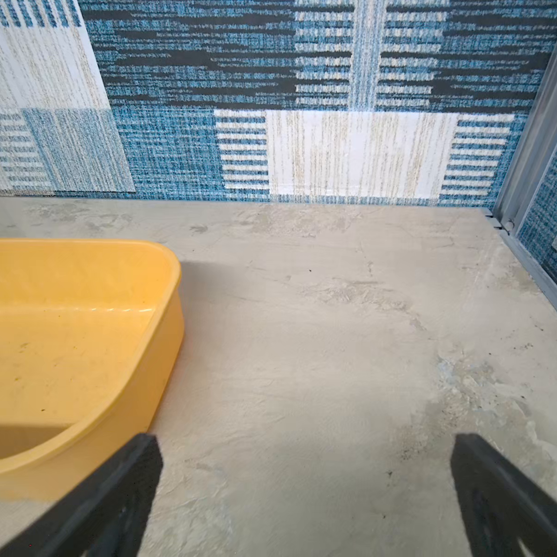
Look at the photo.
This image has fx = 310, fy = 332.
fingertips—the yellow storage box at (x=24, y=337) distance? Tell me briefly.
=> 28.8 cm, roughly.
